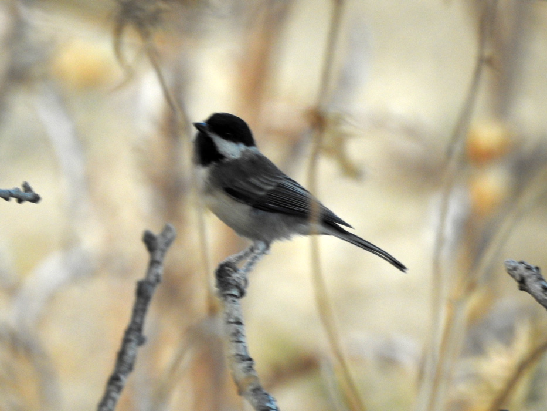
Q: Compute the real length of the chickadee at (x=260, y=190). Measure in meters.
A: Somewhere around 0.12 meters.
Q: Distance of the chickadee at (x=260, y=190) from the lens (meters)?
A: Roughly 0.40 meters.
